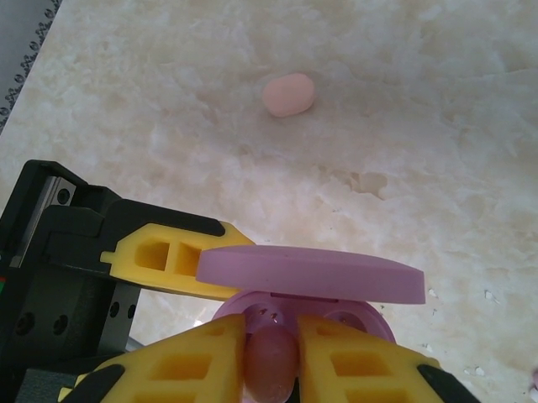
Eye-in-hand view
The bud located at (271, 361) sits 0.4 inches from the gripper's fingertips.
